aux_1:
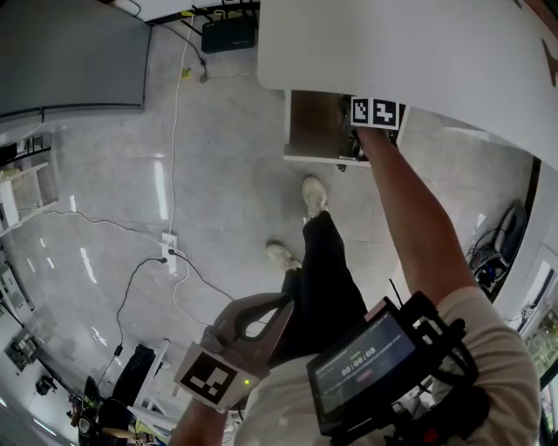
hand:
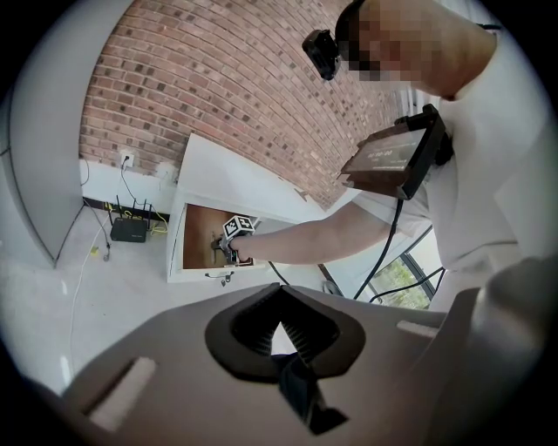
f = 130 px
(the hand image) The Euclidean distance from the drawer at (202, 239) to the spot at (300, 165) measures 107 centimetres.
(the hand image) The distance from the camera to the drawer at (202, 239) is 48 centimetres.
